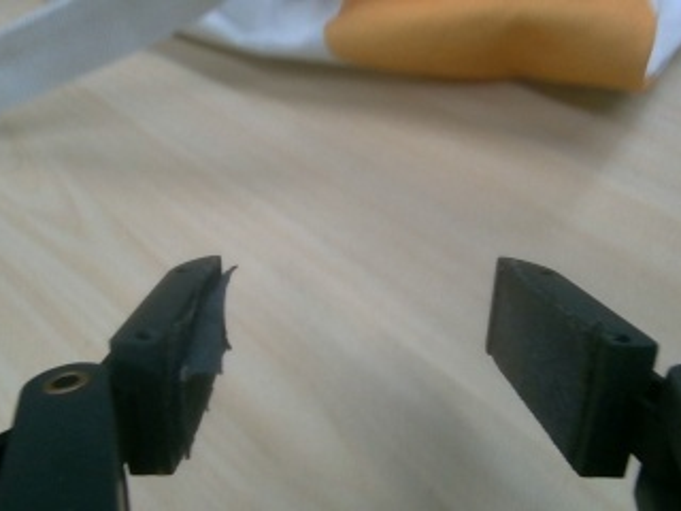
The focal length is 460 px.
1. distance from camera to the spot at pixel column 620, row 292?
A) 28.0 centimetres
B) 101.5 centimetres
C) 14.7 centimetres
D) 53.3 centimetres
C
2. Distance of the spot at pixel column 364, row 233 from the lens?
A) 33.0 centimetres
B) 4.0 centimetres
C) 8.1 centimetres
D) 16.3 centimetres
D
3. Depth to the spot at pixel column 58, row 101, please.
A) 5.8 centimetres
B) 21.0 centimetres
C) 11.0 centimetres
B
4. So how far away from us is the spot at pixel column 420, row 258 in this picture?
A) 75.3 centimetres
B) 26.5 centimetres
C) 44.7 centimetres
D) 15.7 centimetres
D
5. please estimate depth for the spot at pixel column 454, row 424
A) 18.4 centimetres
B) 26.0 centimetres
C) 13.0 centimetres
C
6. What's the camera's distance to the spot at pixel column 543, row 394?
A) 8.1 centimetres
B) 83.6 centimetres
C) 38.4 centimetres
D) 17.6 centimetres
A
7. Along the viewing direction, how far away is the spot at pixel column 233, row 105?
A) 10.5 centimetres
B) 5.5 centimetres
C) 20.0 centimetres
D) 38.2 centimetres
C
